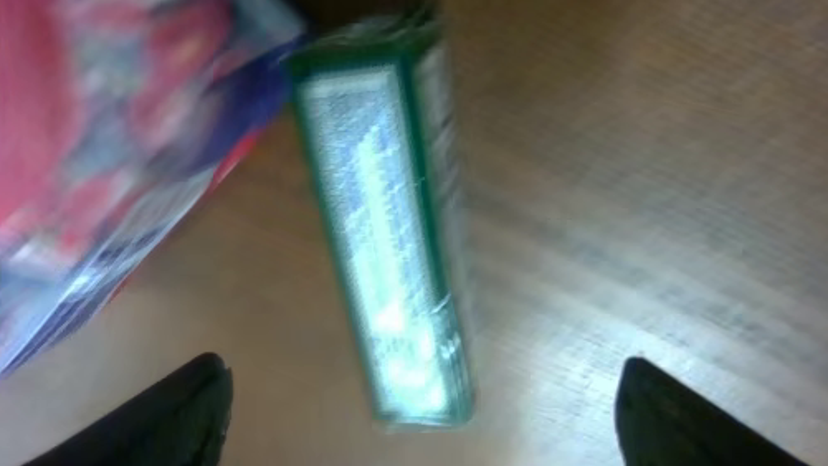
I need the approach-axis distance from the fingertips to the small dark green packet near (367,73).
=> 2.4 cm
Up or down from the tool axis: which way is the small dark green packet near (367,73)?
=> up
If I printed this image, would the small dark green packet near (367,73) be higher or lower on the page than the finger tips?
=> higher
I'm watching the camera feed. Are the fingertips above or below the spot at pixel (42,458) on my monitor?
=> above
